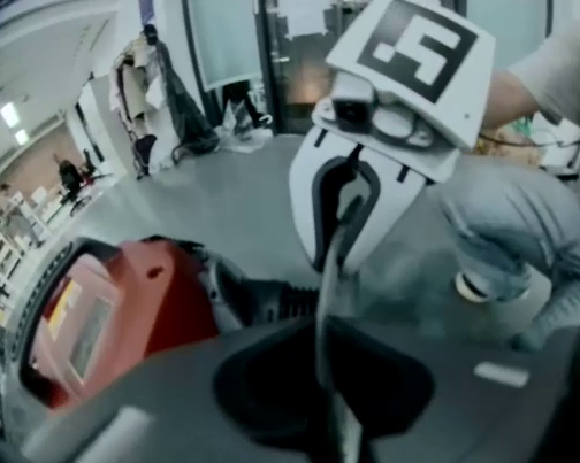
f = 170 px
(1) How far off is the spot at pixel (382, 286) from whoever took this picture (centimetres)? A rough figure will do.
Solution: about 49 cm
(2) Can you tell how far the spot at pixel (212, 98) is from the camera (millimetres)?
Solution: about 1766 mm
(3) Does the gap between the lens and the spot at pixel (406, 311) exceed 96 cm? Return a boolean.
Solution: false
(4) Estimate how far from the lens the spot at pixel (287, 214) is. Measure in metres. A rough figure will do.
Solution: about 0.80 m
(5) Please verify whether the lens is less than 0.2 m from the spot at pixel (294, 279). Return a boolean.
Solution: false
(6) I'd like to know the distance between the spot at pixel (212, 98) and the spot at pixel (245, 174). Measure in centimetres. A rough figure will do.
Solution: about 152 cm
